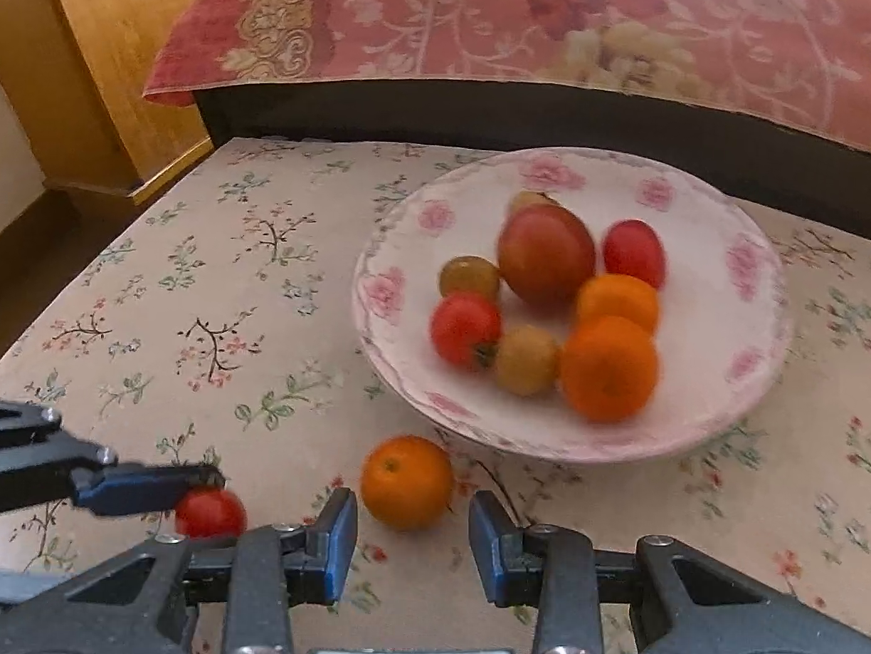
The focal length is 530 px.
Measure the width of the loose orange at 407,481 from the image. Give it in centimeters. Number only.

3.1

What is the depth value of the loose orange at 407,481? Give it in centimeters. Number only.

16.4

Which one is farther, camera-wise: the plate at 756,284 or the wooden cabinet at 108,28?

wooden cabinet

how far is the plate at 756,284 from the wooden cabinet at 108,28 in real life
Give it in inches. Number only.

32.3

